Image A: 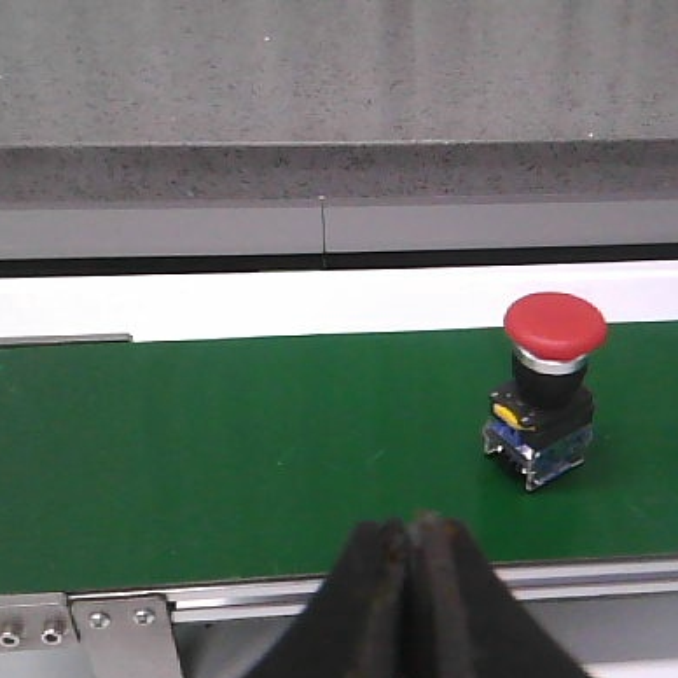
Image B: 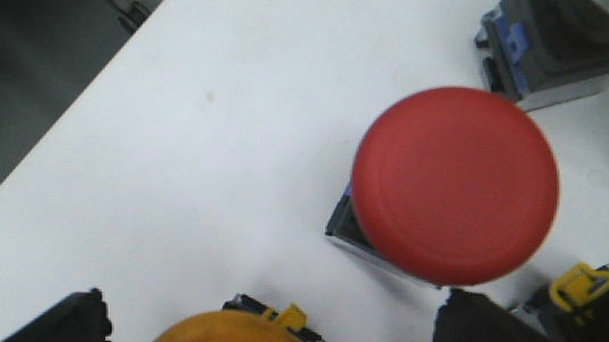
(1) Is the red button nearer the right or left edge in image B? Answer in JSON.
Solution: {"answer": "right"}
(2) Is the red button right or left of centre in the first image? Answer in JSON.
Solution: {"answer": "right"}
